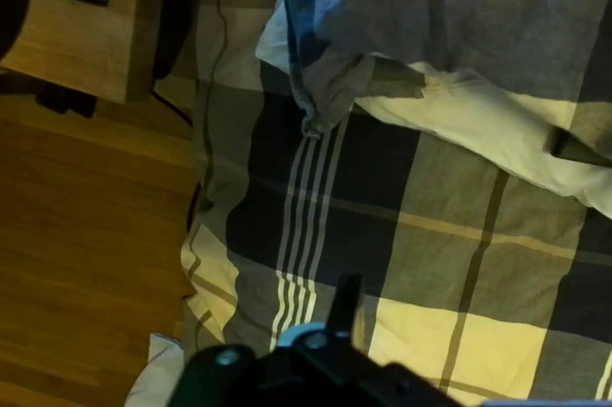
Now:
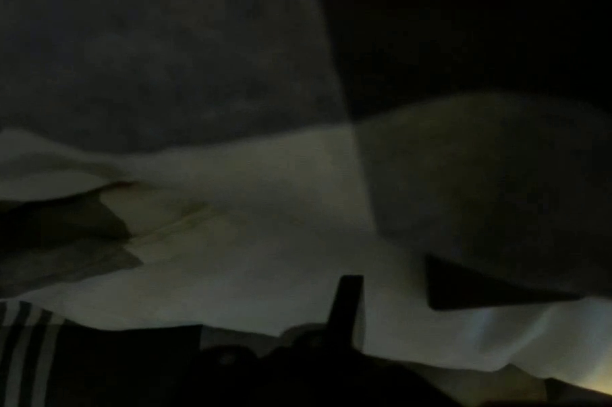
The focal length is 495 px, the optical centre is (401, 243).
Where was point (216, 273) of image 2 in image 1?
[452, 110]
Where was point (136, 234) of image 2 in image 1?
[429, 84]
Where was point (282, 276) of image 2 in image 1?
[483, 120]
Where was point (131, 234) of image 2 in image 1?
[426, 84]
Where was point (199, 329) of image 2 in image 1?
[420, 133]
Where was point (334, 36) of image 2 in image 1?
[583, 83]
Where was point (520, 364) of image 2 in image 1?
[578, 196]
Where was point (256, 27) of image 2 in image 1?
[566, 77]
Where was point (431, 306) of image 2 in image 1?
[552, 154]
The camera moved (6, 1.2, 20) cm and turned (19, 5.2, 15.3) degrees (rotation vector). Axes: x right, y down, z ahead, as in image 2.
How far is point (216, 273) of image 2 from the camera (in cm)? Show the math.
Same point in image 1: (452, 110)
Lens distortion: small
With the camera's turn undone = (452, 110) rotated by (-19, -5.2, -15.3) degrees = (392, 273)
Disparity in x = 392 - 216 = 176 px
Pixels from centre = 392 - 401 = -9 px
Depth = (focal length * move right - pixels from centre * move ahead) / disparity = (495 * 6 - (-9) * 20) / 176 = (2970 - (-180)) / 176 = 3150 / 176 = 17.9 cm
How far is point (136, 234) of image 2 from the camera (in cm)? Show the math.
Same point in image 1: (429, 84)
Lens distortion: small
With the camera's turn undone = (429, 84) rotated by (-19, -5.2, -15.3) degrees = (364, 256)
Disparity in x = 364 - 136 = 228 px
Pixels from centre = 364 - 401 = -37 px
Depth = (focal length * move right - pixels from centre * move ahead) / disparity = (495 * 6 - (-37) * 20) / 228 = (2970 - (-740)) / 228 = 3710 / 228 = 16.3 cm
